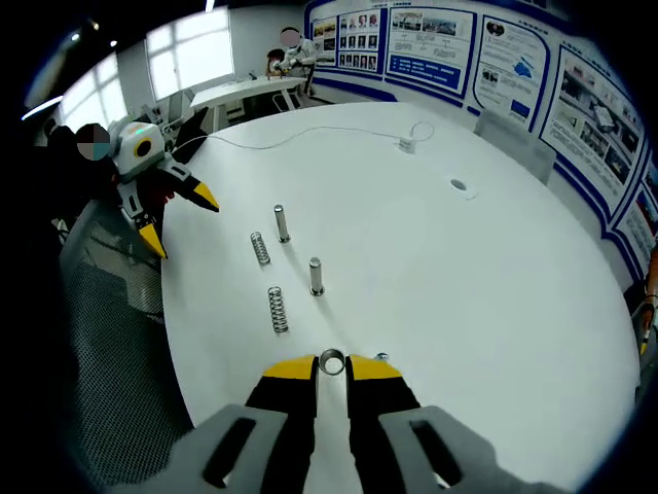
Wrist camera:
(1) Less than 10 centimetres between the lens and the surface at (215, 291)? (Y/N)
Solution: N
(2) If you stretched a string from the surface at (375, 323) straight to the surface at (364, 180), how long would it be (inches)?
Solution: 11.0 inches
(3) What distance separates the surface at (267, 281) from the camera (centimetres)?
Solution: 26.3 centimetres
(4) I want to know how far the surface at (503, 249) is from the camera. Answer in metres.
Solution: 0.305 metres
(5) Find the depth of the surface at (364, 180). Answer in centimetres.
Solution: 40.2 centimetres
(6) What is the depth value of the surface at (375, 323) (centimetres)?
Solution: 23.2 centimetres
